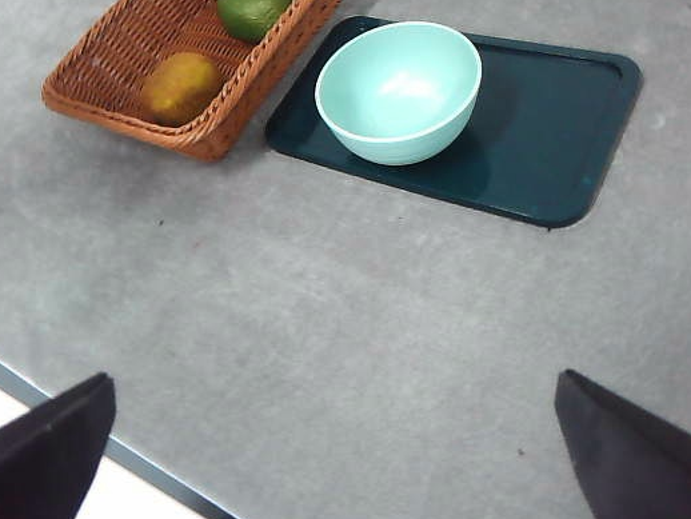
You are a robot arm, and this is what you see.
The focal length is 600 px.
How far is the basket at pixel (116, 68) from me, looking through this camera?
56.4 cm
The point at (162, 227) is how far from the camera?
48.9 cm
How far away from the viewer does the point at (387, 91) sit?
48.5 cm
Now find how far the point at (418, 211) is from the basket at pixel (116, 68).
33.0 cm
How far away does the point at (418, 211) sit from the point where this was shot?
44.3 cm
So is the point at (110, 292) further from the camera than 70 cm, would you say? Answer yes or no.
no
Tell me the distance from the viewpoint to the point at (618, 74).
45.7 cm
I'd like the distance from the camera to the point at (430, 230).
43.1 cm
